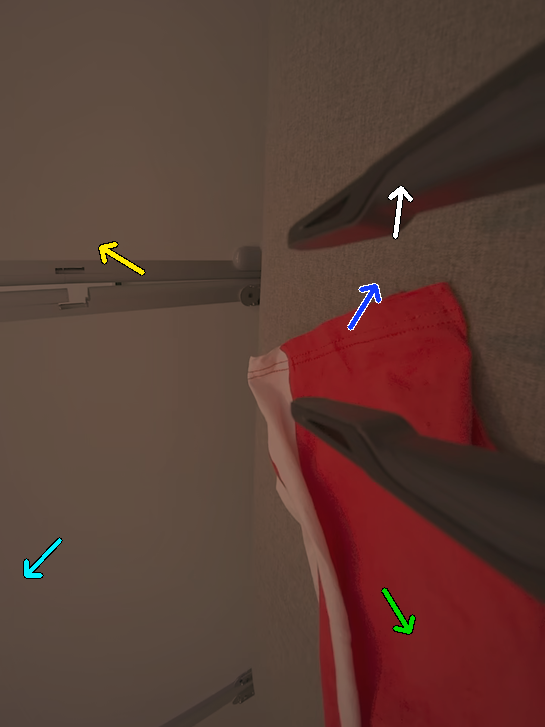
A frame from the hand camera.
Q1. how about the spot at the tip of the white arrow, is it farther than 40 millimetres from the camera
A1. Yes

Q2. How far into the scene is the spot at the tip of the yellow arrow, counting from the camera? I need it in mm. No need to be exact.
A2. 495 millimetres

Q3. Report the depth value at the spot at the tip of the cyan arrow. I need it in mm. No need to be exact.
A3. 585 millimetres

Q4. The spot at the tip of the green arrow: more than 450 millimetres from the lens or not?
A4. No

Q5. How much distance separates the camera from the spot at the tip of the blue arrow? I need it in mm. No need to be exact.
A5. 198 millimetres

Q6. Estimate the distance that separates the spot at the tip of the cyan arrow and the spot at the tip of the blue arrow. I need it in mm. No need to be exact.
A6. 690 millimetres

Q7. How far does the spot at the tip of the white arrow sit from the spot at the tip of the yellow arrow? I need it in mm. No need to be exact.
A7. 512 millimetres

